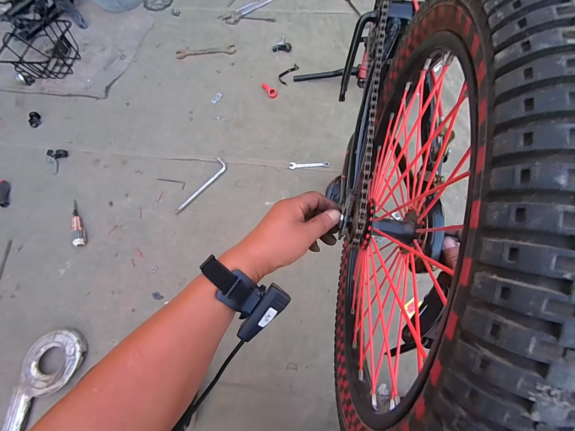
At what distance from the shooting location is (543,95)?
0.322 feet

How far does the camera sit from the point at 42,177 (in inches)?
36.45

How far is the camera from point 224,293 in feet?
0.89

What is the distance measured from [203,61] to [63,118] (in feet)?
1.97

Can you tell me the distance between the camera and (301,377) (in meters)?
0.69

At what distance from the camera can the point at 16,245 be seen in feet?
2.84

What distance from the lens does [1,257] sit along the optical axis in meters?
0.85

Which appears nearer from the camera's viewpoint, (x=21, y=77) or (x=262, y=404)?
(x=262, y=404)

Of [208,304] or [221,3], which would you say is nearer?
[208,304]

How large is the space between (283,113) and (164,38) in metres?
0.68

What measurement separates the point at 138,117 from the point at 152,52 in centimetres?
35.9

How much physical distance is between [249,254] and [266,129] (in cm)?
79.5

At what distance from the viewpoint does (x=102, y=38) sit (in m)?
1.20

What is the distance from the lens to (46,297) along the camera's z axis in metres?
0.80

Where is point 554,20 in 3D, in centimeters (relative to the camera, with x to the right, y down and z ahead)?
(10.9, -8.0, 10.6)

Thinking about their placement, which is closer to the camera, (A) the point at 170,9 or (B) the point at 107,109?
(B) the point at 107,109

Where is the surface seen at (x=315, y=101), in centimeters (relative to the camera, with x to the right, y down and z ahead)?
(11.2, -45.1, 102.8)

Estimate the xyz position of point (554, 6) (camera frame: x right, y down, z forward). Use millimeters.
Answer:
(112, -88, 109)

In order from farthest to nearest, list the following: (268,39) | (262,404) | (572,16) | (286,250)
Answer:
(268,39) > (262,404) > (286,250) > (572,16)

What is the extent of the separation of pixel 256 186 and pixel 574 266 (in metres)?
0.86

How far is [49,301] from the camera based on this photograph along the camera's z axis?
786mm

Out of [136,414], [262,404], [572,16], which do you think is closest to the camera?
[572,16]

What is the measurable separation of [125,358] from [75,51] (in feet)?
4.60
